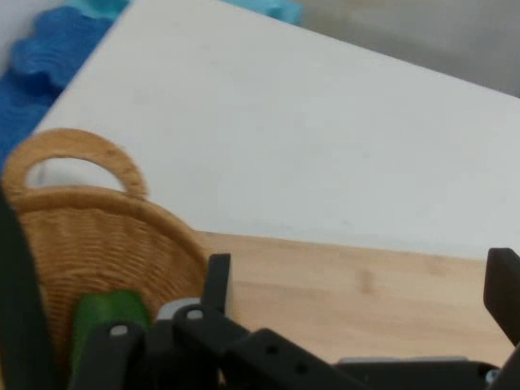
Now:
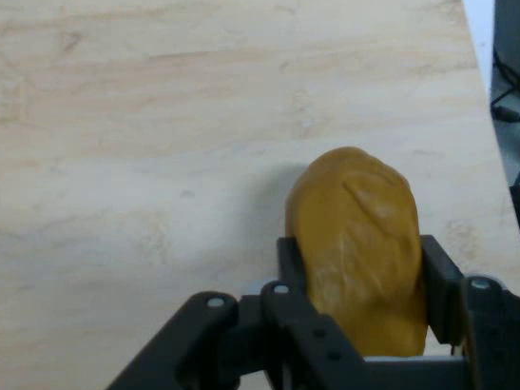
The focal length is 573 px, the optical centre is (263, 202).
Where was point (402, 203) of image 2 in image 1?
out of view
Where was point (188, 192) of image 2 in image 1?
out of view
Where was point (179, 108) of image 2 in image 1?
out of view
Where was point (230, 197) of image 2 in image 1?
out of view
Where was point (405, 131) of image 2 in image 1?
out of view
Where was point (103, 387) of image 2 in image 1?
out of view
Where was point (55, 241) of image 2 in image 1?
out of view
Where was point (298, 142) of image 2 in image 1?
out of view
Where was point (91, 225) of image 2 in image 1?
out of view
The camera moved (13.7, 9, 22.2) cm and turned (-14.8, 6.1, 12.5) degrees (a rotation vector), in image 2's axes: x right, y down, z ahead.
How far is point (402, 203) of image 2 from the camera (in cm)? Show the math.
In image 1: out of view, so can't triangulate
Estimated depth ~ 19.2 cm
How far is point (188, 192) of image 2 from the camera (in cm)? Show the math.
In image 1: out of view, so can't triangulate
Estimated depth ~ 25.7 cm
